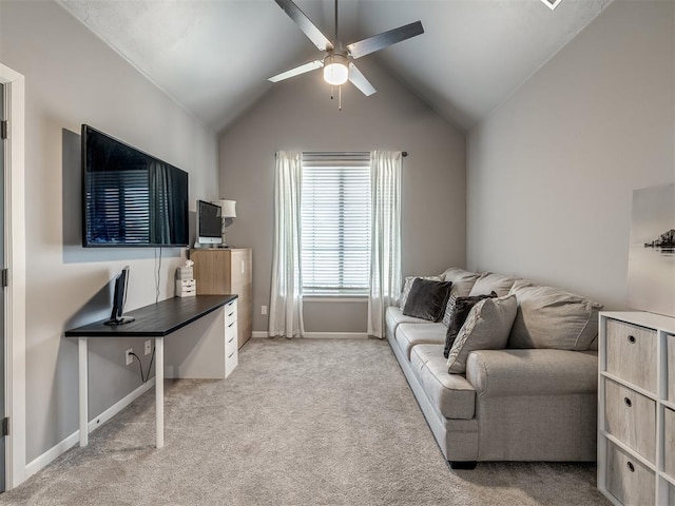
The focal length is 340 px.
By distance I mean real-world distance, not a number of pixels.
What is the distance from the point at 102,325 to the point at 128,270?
39 cm

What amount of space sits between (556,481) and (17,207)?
310cm

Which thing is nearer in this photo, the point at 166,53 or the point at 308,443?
the point at 308,443

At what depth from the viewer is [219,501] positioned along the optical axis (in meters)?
1.60

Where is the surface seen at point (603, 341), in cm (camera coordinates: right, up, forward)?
(129, -43, 163)

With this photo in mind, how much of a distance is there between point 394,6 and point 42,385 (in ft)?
13.0

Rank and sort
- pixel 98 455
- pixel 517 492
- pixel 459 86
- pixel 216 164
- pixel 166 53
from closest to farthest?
pixel 517 492 < pixel 98 455 < pixel 166 53 < pixel 459 86 < pixel 216 164

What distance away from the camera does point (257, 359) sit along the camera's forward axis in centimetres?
361

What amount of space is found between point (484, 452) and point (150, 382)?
8.86 ft

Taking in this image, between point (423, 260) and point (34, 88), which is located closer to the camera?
point (34, 88)

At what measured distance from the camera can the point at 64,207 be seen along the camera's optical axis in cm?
202

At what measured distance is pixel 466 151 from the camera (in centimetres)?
443

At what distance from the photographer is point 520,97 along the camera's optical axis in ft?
10.2

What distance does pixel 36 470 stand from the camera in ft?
5.94

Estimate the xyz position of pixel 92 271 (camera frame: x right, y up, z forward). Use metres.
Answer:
(-1.63, -0.12, 2.24)

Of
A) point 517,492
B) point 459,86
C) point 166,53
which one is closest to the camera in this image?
point 517,492

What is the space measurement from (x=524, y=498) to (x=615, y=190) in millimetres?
1781

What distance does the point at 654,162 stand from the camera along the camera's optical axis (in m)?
1.76

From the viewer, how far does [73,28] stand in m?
2.08

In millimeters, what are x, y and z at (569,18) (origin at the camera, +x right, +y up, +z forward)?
(1550, 1571, 2252)

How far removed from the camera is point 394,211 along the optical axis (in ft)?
14.4

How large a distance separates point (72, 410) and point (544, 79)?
4.11 meters
